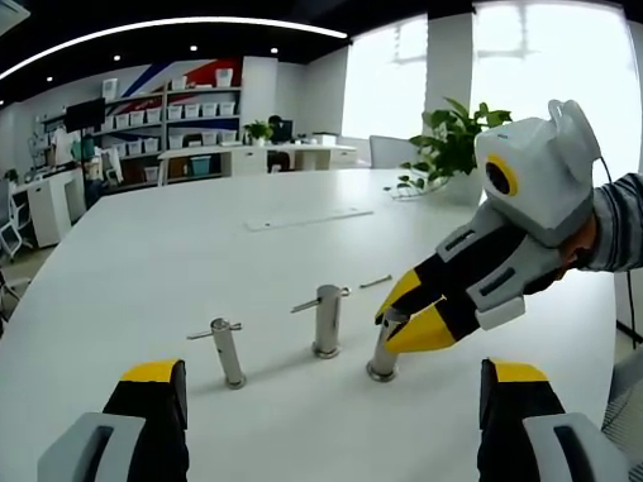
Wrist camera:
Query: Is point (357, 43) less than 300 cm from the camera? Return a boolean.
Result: false
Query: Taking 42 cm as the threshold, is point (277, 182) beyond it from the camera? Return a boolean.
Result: true
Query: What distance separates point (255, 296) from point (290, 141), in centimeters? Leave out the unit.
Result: 367
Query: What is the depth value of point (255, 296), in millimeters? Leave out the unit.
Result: 300
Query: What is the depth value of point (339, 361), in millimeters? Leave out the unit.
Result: 216
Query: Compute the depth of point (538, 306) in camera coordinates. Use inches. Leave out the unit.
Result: 11
